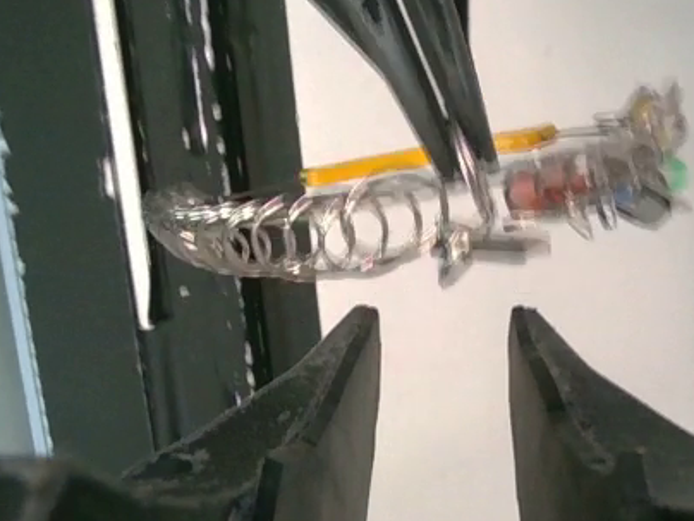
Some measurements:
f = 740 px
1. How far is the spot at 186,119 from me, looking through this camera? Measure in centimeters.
approx. 40.8 cm
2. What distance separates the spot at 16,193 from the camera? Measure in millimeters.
approx. 423 mm
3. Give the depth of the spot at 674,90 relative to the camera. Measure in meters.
approx. 0.373 m
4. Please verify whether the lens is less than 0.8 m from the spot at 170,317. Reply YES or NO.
YES
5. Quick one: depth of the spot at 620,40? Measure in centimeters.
approx. 37.2 cm
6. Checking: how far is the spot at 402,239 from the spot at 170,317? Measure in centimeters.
approx. 28.8 cm
